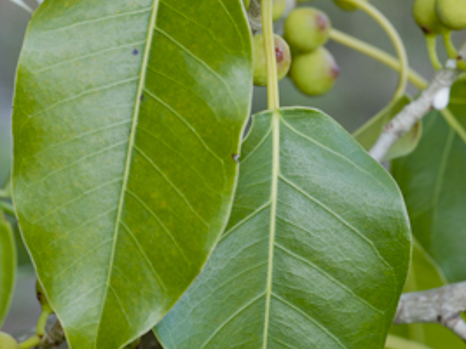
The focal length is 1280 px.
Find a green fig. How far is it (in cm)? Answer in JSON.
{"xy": [260, 60], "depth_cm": 27.0}
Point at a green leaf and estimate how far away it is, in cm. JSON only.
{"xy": [130, 135], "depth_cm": 24.3}
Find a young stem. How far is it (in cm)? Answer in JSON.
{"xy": [269, 49], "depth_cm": 25.9}
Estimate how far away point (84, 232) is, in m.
0.240
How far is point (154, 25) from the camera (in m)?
0.246
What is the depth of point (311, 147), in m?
0.261
